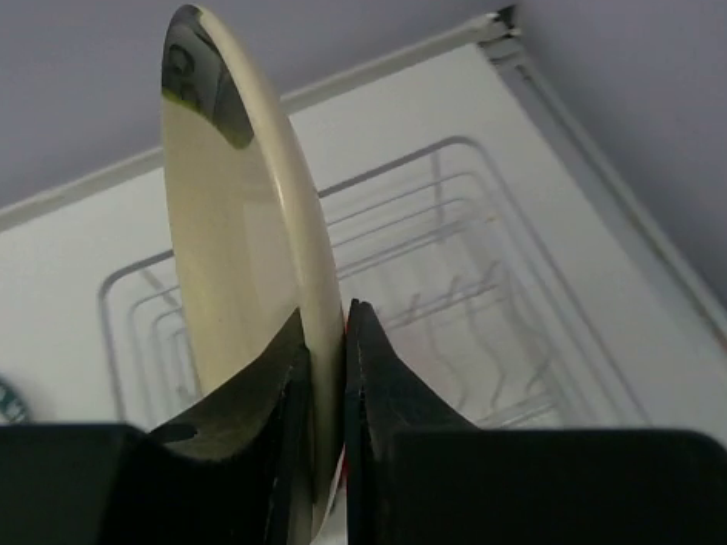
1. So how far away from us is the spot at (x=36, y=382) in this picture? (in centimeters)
Looks like 53.9 centimetres.
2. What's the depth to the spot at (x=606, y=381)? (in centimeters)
Estimated at 47.6 centimetres.
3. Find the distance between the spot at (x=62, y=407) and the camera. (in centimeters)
It's roughly 52.5 centimetres from the lens.
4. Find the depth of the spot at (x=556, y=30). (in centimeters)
It's roughly 60.0 centimetres from the lens.
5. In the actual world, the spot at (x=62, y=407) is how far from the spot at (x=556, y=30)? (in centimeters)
They're about 58.5 centimetres apart.
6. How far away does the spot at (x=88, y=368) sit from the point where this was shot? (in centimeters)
Its depth is about 53.9 centimetres.
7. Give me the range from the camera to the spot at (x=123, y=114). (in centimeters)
Depth: 60.1 centimetres.
